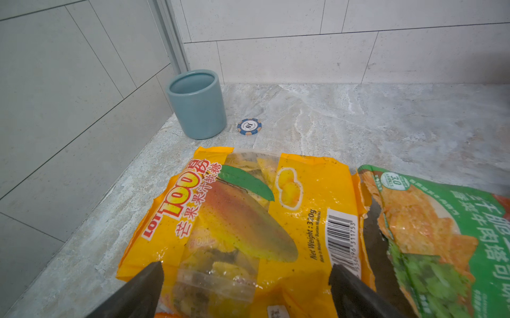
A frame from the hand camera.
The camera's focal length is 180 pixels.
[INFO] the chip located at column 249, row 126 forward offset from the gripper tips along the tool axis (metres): 0.23
